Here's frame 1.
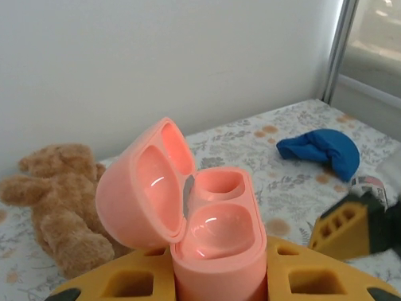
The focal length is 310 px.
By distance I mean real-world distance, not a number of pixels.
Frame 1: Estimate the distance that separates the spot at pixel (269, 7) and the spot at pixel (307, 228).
530 millimeters
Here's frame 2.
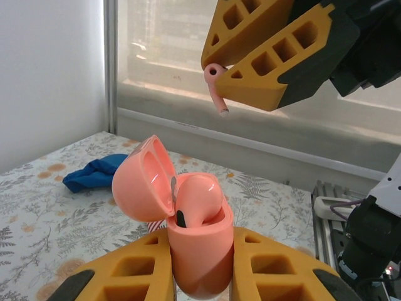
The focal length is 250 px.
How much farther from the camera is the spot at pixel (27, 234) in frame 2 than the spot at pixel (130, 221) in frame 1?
360 millimeters
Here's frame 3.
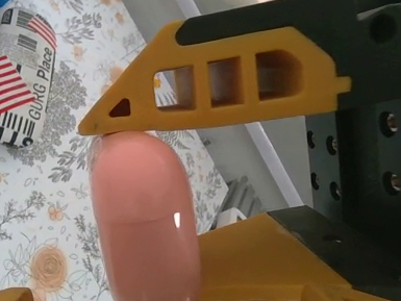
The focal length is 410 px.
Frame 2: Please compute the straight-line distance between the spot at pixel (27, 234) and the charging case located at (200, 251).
477 millimeters
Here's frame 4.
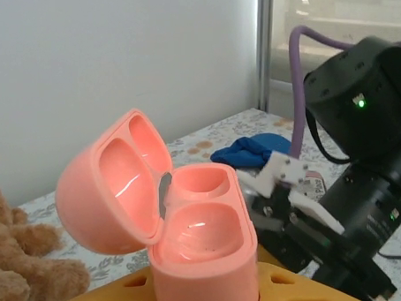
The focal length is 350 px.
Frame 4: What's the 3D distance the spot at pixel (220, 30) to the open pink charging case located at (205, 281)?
921 millimeters
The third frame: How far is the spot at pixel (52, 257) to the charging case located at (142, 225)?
321 millimeters
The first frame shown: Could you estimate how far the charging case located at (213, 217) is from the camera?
80 millimeters
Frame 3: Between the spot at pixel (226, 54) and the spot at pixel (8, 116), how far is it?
302 millimeters
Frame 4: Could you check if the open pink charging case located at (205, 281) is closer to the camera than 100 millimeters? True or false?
true
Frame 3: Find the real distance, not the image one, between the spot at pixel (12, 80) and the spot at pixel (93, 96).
141 millimeters
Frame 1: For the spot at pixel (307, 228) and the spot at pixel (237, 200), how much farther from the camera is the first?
455 millimeters
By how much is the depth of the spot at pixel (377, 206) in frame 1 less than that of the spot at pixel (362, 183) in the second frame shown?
499 millimeters
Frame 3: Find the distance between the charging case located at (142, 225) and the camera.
80 millimeters
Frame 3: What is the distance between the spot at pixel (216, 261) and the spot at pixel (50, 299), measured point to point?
283 millimeters
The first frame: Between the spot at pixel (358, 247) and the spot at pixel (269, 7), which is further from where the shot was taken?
the spot at pixel (269, 7)
